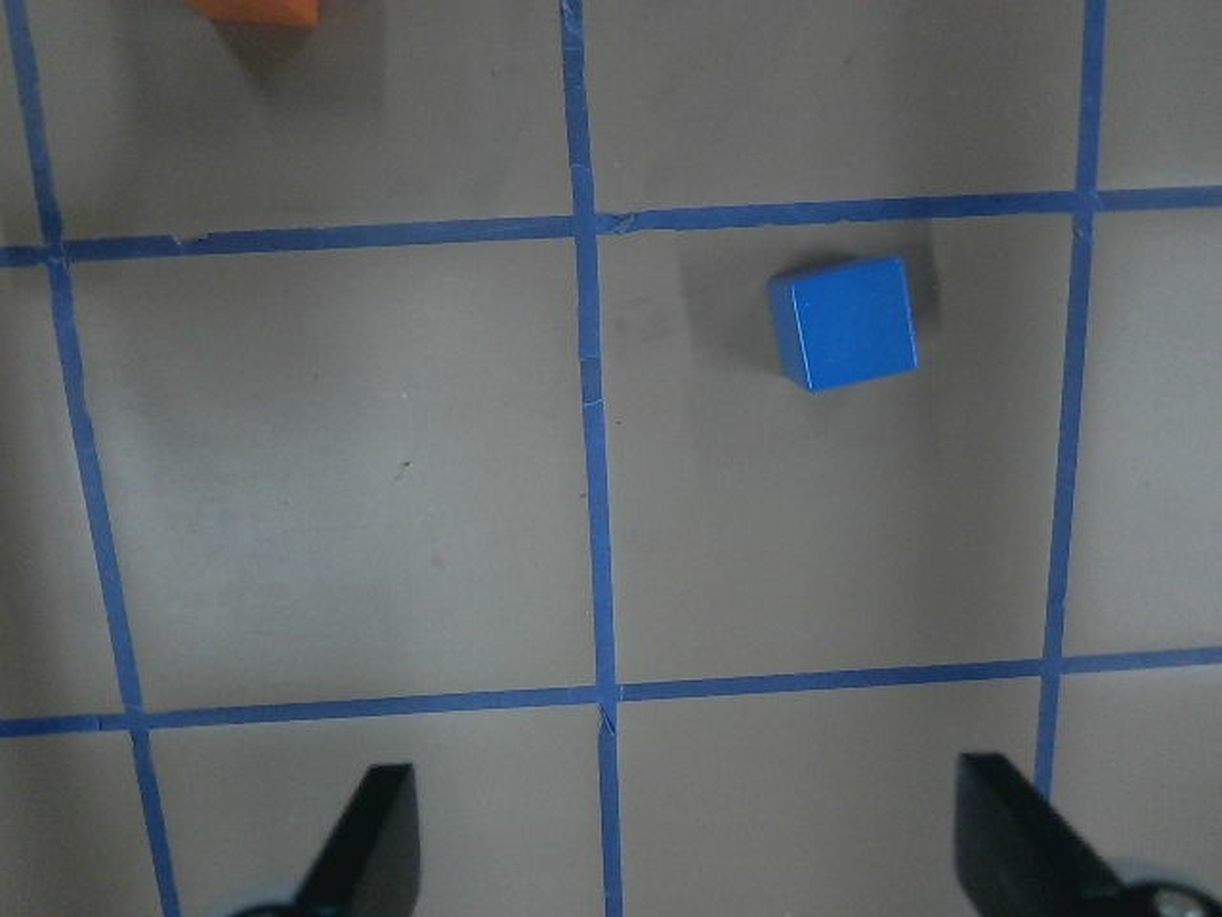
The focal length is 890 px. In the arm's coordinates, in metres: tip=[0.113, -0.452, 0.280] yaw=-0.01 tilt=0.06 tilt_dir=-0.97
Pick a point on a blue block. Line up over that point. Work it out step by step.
Blue block: at (844, 323)
Where the gripper would land: (621, 485)
Error right in the picture ≈ 0.095 m
Error up in the picture ≈ 0.078 m
Picture right, in the arm's axes = (cos(yaw), sin(yaw)) = (cos(-0.01), sin(-0.01)) = (1.000, -0.010)
Picture up, in the arm's axes = (-sin(yaw), cos(yaw)) = (0.010, 1.000)
Move = error right × picture right + error up × picture up = 0.095 × (1.000, -0.010) + 0.078 × (0.010, 1.000) = (0.096, 0.077) m
Target = tip + move = (0.113, -0.452) + (0.096, 0.077) = (0.209, -0.375) m
Length of the move = √(0.096² + 0.077²) = 0.123 m
Already lined up (within 0.02 m)? 0.123 ≥ 0.02, so no
